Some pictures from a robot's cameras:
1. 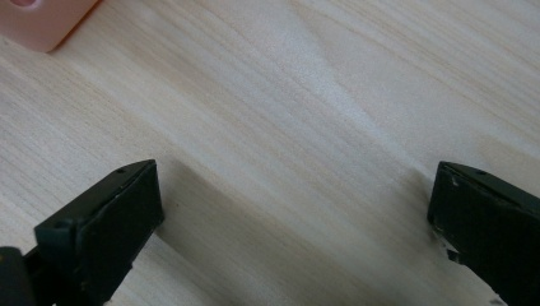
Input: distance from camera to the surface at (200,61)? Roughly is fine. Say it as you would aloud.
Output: Ten centimetres.
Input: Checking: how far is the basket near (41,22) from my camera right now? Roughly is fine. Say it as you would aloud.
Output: Nine centimetres.
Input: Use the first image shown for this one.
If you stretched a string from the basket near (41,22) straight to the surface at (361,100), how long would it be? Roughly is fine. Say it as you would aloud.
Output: Eleven centimetres.
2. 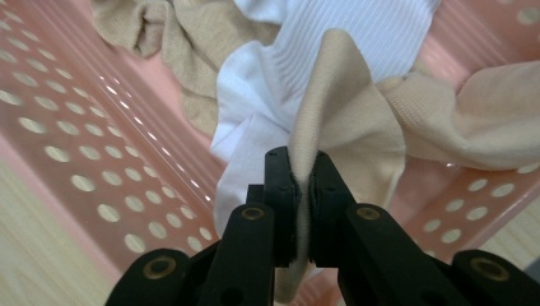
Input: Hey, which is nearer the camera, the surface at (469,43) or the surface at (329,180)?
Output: The surface at (329,180).
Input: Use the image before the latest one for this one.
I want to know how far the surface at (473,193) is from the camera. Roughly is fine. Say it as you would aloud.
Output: Seven centimetres.
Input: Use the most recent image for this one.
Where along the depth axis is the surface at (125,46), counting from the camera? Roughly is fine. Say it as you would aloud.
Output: Sixteen centimetres.
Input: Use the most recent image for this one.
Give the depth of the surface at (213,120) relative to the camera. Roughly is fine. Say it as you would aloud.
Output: Sixteen centimetres.
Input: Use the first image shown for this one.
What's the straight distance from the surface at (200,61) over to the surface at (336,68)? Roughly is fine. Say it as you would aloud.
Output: Five centimetres.
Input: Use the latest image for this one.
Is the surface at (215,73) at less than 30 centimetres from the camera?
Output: Yes.
